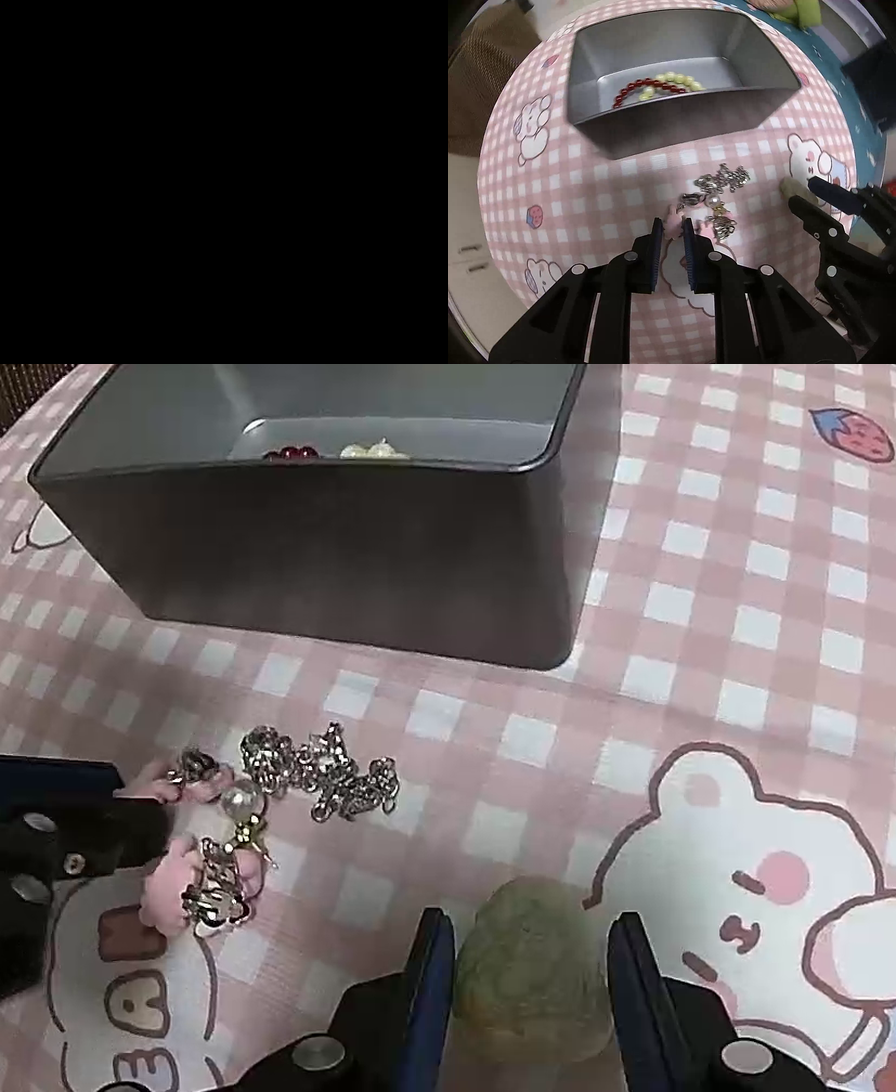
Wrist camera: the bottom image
[request] I'd like the distance from the camera to the grey metal box at pixel <311, 567>. Tell me briefly.
[reply] Maybe 152 mm.
[request] I'd like the distance from the camera to the surface at <243, 792>. Tell me briefly.
[reply] Maybe 168 mm.
[request] I'd like the distance from the camera to the surface at <568, 1034>. Tell me briefly.
[reply] Maybe 110 mm.
[request] I'd like the distance from the camera to the surface at <541, 494>. Tell me briefly.
[reply] Maybe 114 mm.
[request] I'd like the distance from the camera to the surface at <349, 398>. Tell me briefly.
[reply] Maybe 217 mm.
[request] I'd like the distance from the camera to the surface at <150, 1082>. Tell me briefly.
[reply] Maybe 141 mm.
